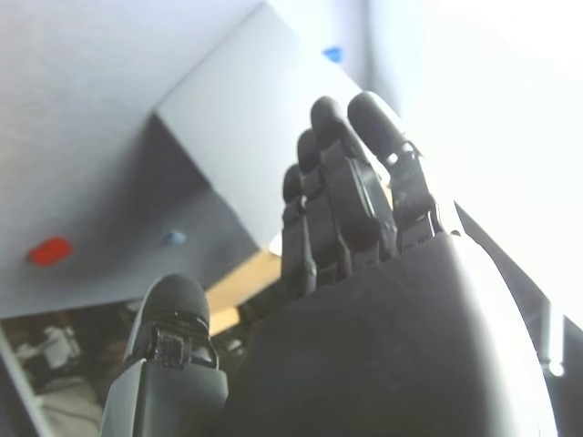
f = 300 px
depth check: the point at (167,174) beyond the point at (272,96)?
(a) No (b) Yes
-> (b) Yes
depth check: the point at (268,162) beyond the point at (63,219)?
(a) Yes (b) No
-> (b) No
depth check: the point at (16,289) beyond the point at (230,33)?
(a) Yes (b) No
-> (a) Yes
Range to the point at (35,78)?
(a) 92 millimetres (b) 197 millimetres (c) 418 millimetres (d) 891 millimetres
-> (b) 197 millimetres
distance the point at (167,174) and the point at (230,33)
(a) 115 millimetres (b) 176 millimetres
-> (b) 176 millimetres
